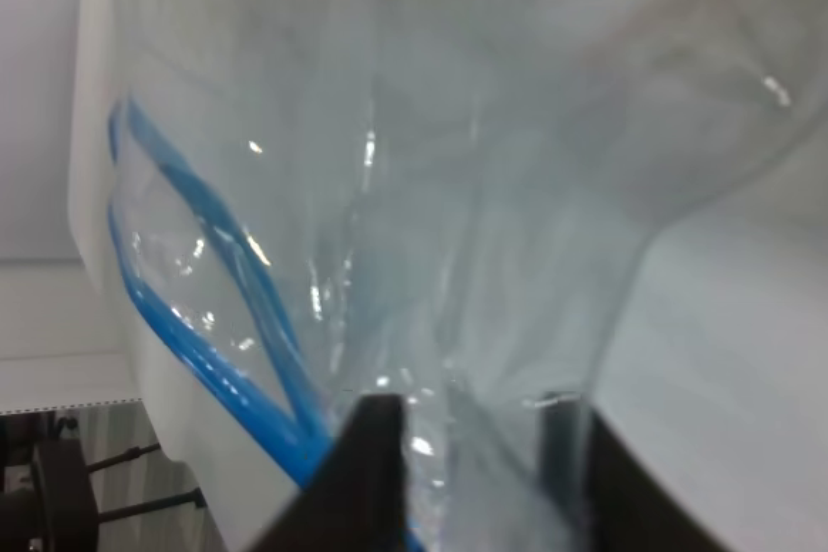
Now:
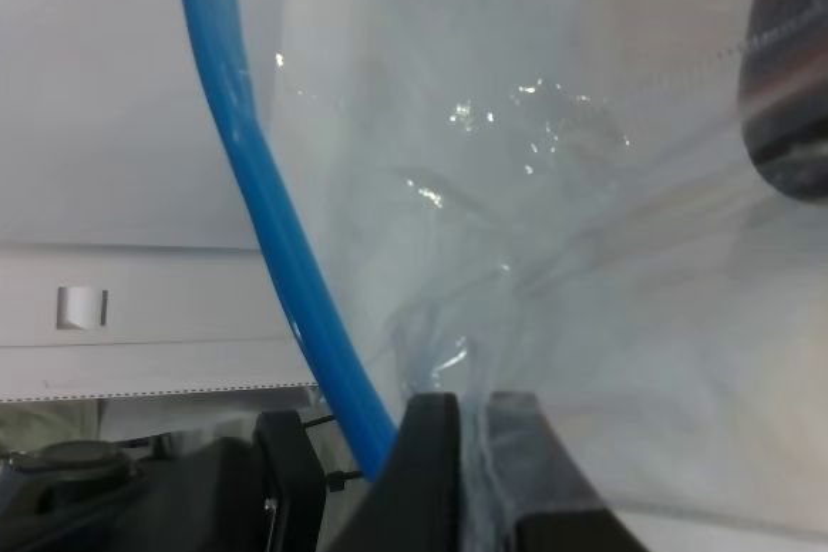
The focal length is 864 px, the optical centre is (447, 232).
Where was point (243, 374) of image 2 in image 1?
[98, 386]
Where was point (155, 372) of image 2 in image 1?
out of view
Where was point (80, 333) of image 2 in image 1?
out of view
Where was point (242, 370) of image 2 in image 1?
[95, 382]
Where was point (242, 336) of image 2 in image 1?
[92, 346]
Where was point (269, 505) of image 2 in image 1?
[34, 546]
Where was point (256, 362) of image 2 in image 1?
[111, 372]
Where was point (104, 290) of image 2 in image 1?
out of view
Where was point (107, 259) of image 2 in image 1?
out of view
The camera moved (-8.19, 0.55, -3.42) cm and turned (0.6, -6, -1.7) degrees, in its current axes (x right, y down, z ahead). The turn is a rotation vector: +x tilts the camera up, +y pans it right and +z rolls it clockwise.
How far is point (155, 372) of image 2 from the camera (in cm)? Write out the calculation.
Same point in image 1: out of view, so can't triangulate
Depth by eye ≈ 158.6 cm
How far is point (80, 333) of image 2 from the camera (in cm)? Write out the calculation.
Same point in image 1: out of view, so can't triangulate
Depth by eye ≈ 146.3 cm
